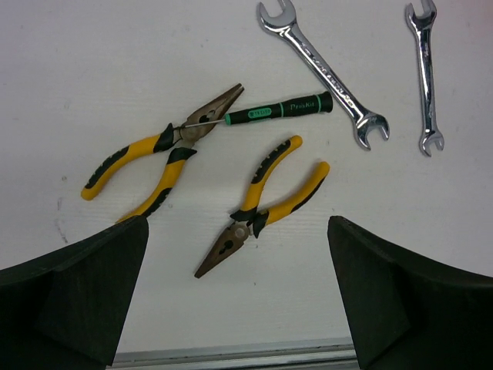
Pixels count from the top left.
<question>If a tool sweeps the handle at (269, 216) leftward in the camera image, does the handle at (269, 216) get closer to the smaller wrench at (420, 25)?</question>
<answer>no</answer>
<question>To centre the smaller wrench at (420, 25), which direction would be productive to pan, right or left?</question>
<answer>right</answer>
<question>If something were placed exactly halfway between the bigger wrench at (283, 25) and the pliers at (180, 136), would it appear to the left of the bigger wrench at (283, 25)?</question>
<answer>yes</answer>
<question>If a robot asked for the item further right, in the camera's view, chose wrongly, which did it take, the small screwdriver at (310, 104) or the pliers at (180, 136)?</question>
<answer>the pliers</answer>
